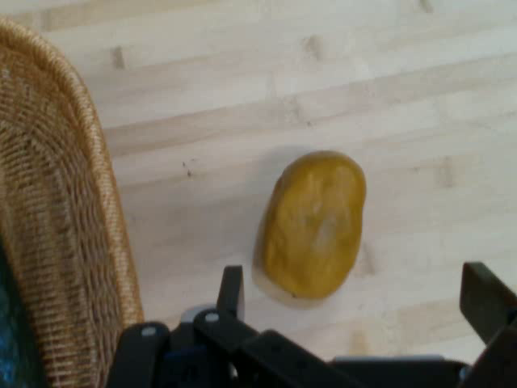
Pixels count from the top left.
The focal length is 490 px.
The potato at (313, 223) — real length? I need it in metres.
I'd put the potato at (313, 223) at 0.092 m.
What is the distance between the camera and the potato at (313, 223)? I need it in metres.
It's about 0.285 m away.
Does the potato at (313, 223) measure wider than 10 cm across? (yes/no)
No
